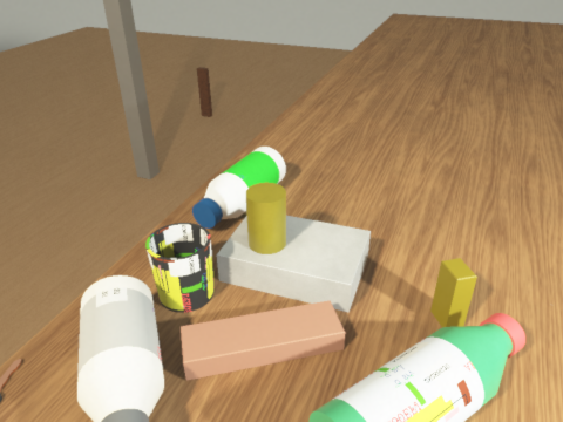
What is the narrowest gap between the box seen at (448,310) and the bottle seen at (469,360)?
About 19 mm.
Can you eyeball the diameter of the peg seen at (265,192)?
About 36 mm.
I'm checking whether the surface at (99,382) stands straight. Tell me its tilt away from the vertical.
About 51°.
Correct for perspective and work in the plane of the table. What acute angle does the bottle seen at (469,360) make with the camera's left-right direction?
About 35°.
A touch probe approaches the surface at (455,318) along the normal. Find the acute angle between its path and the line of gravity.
About 90°.
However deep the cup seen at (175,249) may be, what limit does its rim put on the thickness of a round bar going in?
About 48 mm.
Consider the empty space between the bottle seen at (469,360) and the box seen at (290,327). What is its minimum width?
About 47 mm.
